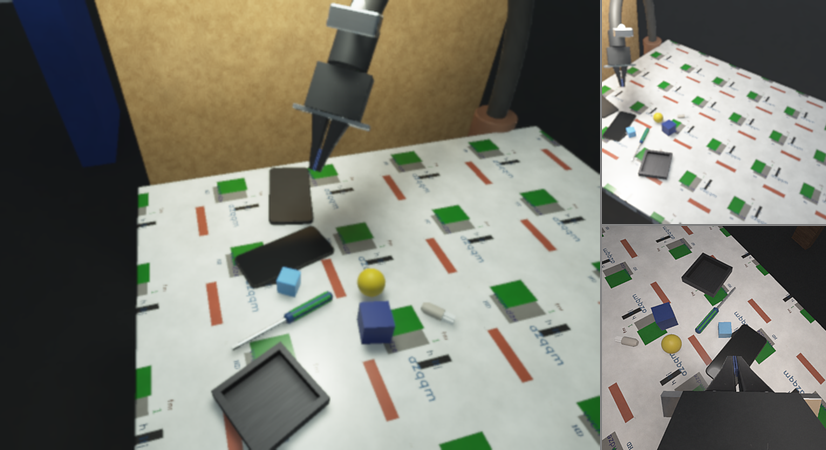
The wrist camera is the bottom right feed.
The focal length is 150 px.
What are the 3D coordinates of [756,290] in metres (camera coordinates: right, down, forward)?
(0.112, -0.124, 0.381)

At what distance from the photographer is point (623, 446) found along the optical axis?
0.262m

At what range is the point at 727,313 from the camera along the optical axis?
0.355 meters

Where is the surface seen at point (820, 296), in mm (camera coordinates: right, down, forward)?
(948, -373, 1260)

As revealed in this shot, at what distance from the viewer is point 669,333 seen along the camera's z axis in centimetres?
33.5

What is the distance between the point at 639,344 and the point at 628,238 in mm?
323

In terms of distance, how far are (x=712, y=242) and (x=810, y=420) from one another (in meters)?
0.491

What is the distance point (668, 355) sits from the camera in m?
0.317

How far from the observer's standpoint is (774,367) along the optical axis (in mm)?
313

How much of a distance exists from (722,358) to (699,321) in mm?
102

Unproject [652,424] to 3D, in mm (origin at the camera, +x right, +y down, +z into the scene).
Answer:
(-110, 156, 273)

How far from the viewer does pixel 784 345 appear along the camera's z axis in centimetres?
33.0

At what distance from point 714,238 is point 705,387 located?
42.1 centimetres

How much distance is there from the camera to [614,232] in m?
0.436

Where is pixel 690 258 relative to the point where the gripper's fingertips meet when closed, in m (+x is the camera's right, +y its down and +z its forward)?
(-0.088, -0.244, 0.241)

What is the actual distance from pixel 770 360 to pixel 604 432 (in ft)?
1.106

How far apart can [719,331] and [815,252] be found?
175.5 centimetres

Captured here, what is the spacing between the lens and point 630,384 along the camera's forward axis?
11.66 inches

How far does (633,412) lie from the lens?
0.918 ft
